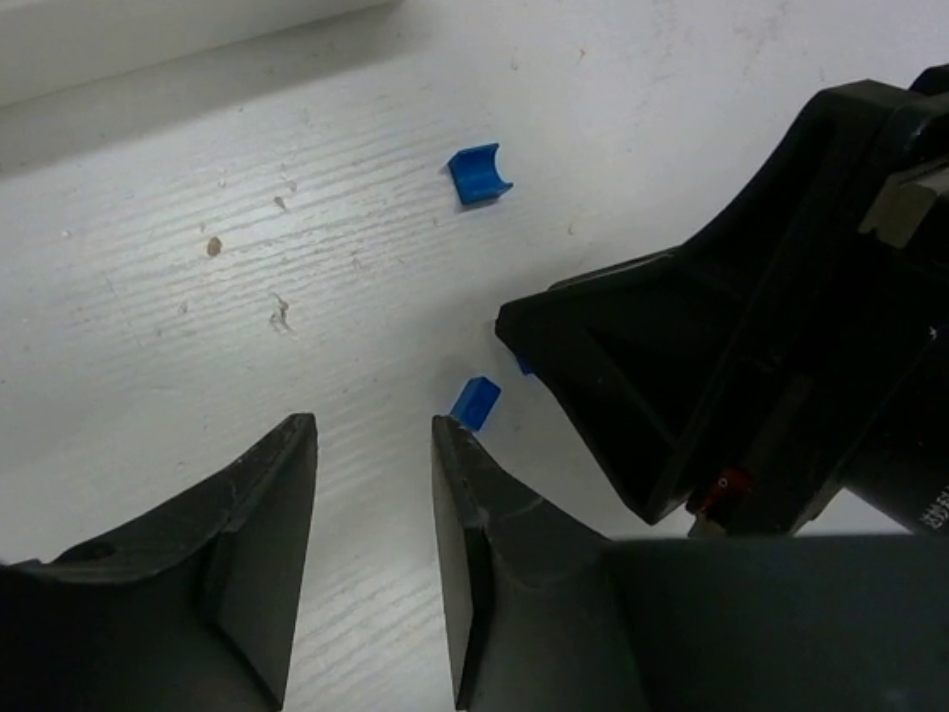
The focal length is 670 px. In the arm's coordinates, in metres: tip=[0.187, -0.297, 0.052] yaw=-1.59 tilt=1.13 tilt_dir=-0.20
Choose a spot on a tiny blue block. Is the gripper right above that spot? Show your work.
Tiny blue block: pixel (475, 175)
Spot straight below the gripper: (328, 445)
Error right in the picture ≈ 0.047 m
Error up in the picture ≈ 0.090 m
Picture right, in the arm's axes = (cos(yaw), sin(yaw)) = (cos(-1.59), sin(-1.59)) = (-0.019, -1.000)
Picture up, in the arm's axes = (-sin(yaw), cos(yaw)) = (1.000, -0.019)
Move = error right × picture right + error up × picture up = 0.047 × (-0.019, -1.000) + 0.090 × (1.000, -0.019) = (0.089, -0.049) m
New position = tip + move = (0.187, -0.297) + (0.089, -0.049) = (0.276, -0.346) m
Length of the move = √(0.089² + (-0.049)²) = 0.102 m
Lined up (within 0.02 m)? 0.102 ≥ 0.02, so no
